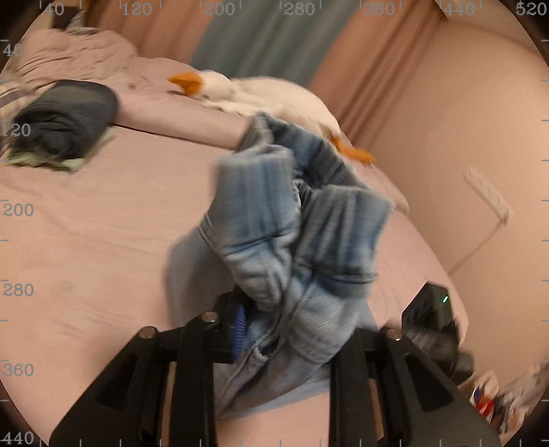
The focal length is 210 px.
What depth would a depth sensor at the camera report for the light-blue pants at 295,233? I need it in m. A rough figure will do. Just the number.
0.08
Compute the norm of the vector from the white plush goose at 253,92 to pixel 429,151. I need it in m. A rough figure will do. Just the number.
1.22
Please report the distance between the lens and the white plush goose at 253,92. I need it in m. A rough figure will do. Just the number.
0.67
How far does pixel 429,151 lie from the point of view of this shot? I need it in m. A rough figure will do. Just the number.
1.10
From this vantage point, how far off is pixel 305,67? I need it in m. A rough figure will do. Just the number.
1.07
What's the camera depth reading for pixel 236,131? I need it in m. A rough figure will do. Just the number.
0.51
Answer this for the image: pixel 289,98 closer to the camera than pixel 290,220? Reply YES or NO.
NO
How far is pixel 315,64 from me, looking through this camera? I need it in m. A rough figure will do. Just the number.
1.06
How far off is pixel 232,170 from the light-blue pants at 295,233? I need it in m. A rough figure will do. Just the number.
0.03
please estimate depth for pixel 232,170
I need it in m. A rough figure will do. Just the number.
0.07
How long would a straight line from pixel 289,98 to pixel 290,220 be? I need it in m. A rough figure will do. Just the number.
0.74
